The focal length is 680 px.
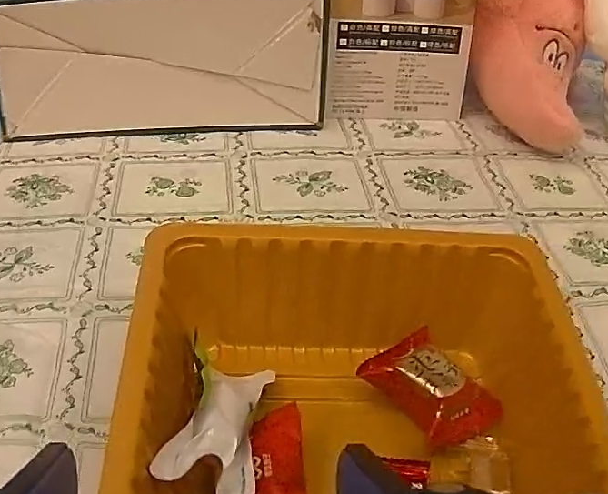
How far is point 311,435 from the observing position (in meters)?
0.34

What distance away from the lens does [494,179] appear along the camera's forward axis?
0.53 m

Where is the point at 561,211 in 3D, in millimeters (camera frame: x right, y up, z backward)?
(202, 30, -505)

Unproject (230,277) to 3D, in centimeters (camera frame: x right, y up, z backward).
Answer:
(-3.9, -1.6, -36.0)

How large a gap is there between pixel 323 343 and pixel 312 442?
0.07m

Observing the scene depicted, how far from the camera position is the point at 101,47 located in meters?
0.51

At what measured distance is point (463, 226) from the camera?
0.48 metres

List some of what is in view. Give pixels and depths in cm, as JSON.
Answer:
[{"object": "orange plastic tray", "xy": [542, 358], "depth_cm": 32.3}, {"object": "red bow-shaped candy", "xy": [426, 386], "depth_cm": 32.9}, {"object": "pink star plush", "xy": [535, 35], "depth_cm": 58.2}, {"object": "crumpled white wrapper", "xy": [213, 431], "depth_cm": 27.7}, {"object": "small upright product box", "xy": [399, 17], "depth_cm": 54.9}, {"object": "red packet", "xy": [272, 472], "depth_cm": 28.2}]

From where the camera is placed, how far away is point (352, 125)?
58.8cm

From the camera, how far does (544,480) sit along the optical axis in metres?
0.29

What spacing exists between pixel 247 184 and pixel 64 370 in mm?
210

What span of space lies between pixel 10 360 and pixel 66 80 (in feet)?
0.85

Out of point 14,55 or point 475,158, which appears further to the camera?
point 475,158

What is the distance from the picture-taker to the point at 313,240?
0.35 meters

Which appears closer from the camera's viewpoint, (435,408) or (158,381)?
(158,381)

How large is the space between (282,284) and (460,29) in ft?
1.07

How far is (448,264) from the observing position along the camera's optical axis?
14.33 inches

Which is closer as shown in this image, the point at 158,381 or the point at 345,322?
the point at 158,381
